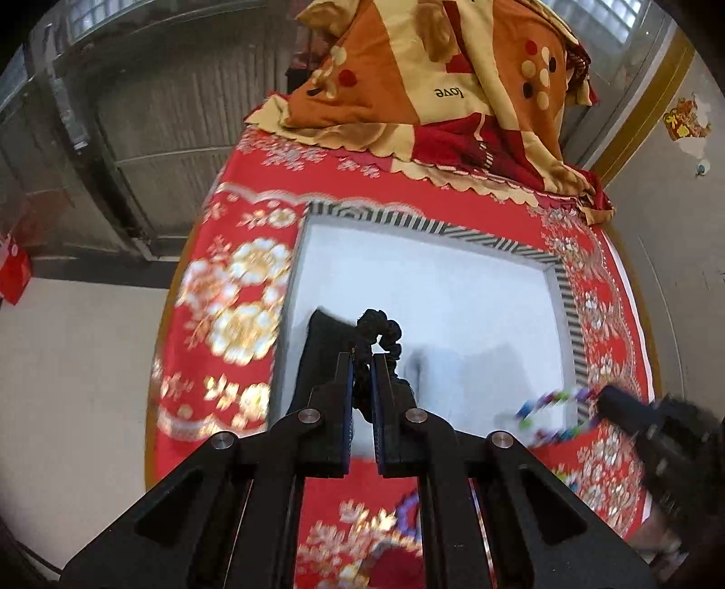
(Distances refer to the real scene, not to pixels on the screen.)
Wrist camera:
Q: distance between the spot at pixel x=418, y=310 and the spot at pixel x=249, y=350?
about 0.17 metres
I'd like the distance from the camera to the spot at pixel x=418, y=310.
about 0.27 metres
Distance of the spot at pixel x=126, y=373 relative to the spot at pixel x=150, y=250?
about 0.59 metres
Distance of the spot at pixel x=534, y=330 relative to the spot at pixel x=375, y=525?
about 0.27 metres
